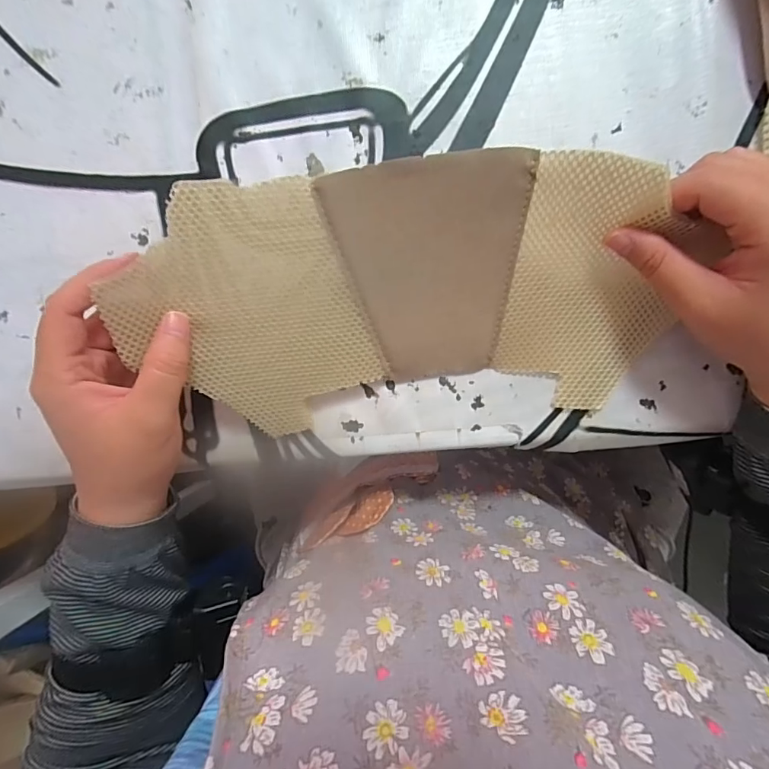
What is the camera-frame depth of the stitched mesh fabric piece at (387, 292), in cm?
24.9
